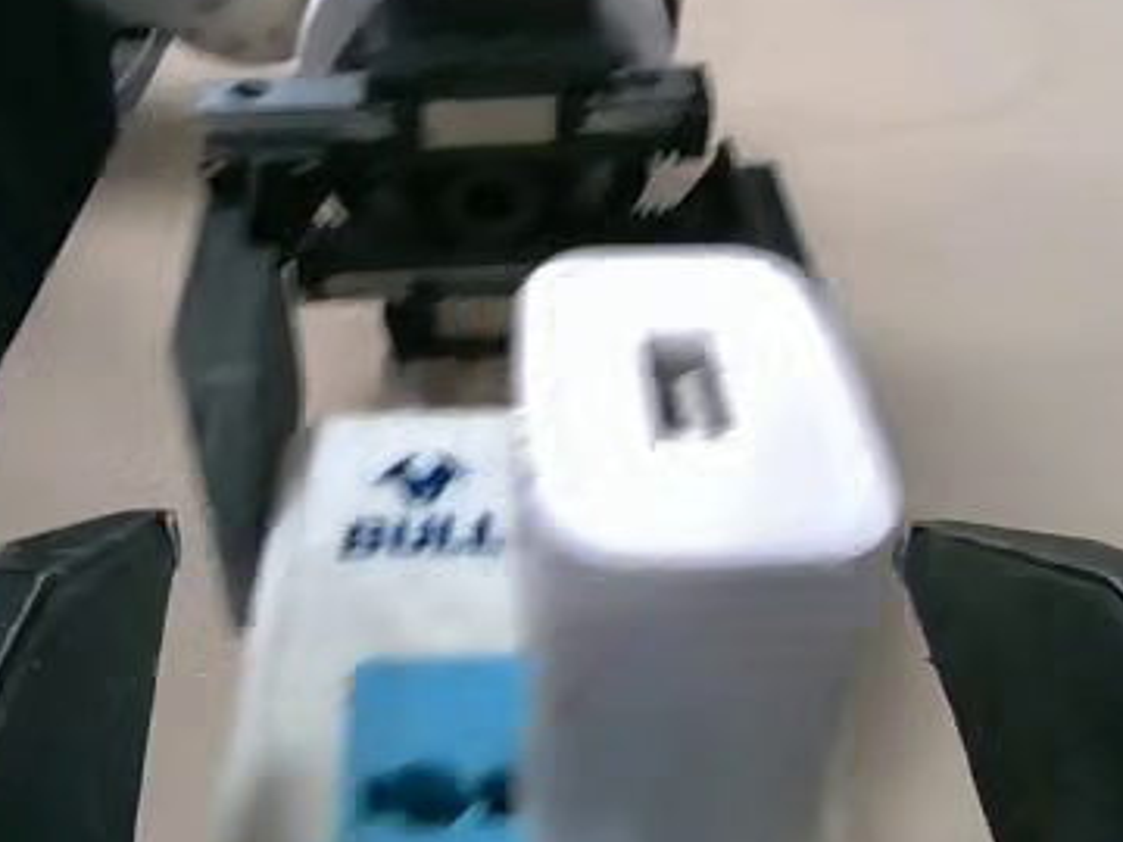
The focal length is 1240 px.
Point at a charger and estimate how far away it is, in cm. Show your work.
Pixel: (690, 587)
Edges: (519, 617), (875, 617)
Size in pixels = 875 - 519 = 356 px
Physical size ≈ 2.4 cm
Depth = focal length * physical size / size in pixels = 1240 * 2.4 / 356 = 8.4 cm
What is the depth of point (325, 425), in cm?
15.7
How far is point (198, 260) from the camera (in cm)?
16.8
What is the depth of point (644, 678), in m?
0.084
